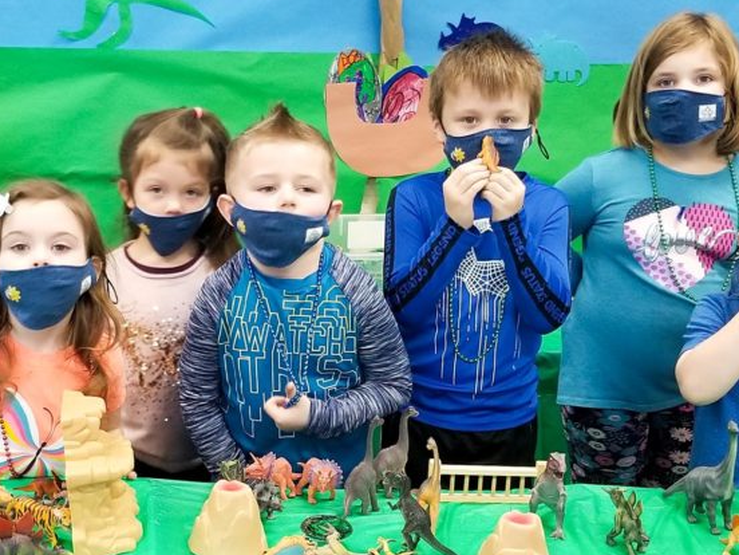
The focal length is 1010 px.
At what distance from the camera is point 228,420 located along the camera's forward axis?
214cm

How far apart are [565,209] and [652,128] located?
1.17 ft

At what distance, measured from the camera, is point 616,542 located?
173cm

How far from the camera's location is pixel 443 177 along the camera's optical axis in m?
2.35

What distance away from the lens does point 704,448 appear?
6.79 ft

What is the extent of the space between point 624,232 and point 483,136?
60cm

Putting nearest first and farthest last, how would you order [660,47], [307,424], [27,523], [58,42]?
1. [27,523]
2. [307,424]
3. [660,47]
4. [58,42]

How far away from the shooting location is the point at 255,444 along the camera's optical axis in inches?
83.4

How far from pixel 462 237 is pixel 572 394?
2.36 ft

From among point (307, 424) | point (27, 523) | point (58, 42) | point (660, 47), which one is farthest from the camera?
point (58, 42)

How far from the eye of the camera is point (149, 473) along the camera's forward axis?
94.3 inches

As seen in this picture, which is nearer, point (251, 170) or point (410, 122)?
point (251, 170)

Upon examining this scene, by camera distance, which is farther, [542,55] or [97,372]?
[542,55]

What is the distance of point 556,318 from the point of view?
7.16 ft

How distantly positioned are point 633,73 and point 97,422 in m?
1.57

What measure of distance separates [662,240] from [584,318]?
0.29 meters

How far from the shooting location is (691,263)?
2.50 metres

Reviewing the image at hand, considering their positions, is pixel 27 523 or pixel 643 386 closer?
pixel 27 523

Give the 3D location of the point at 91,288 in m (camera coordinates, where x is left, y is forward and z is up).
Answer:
(0.56, 2.02, -0.02)

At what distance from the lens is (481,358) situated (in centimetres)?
228

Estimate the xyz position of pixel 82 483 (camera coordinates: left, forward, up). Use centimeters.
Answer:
(47, 163, -33)

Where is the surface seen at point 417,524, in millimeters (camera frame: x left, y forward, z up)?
(-76, 1643, -397)

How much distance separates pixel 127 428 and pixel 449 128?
1014mm
